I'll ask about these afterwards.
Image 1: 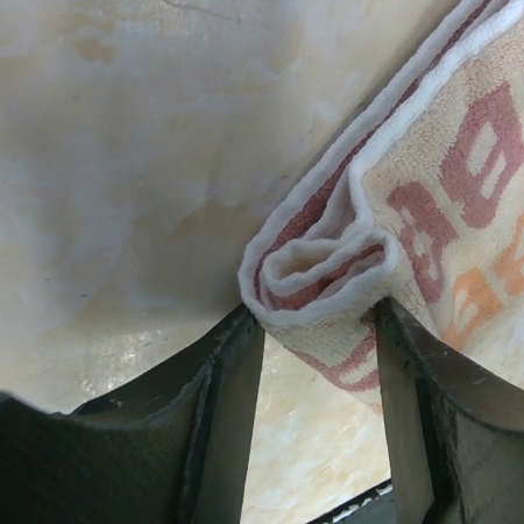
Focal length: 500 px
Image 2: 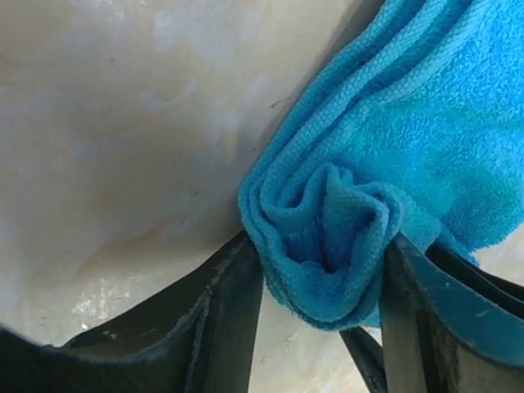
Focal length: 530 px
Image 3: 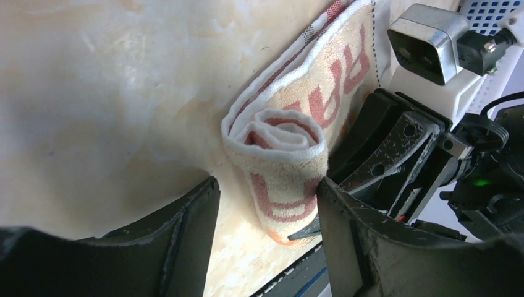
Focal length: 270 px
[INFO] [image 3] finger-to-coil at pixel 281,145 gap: 3 centimetres
